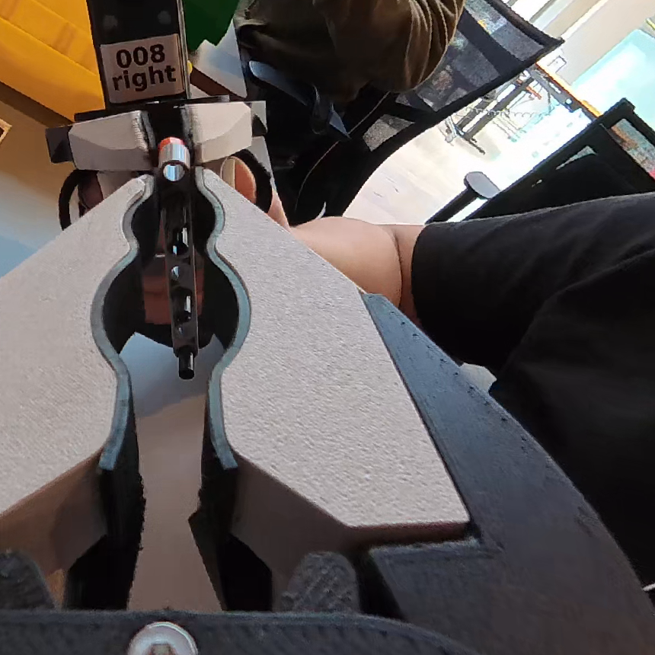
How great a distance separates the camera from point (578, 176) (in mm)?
1555

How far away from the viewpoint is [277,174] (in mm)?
1252

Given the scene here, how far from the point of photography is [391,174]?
381.8 centimetres

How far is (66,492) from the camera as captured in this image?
0.07 metres

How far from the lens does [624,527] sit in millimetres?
370
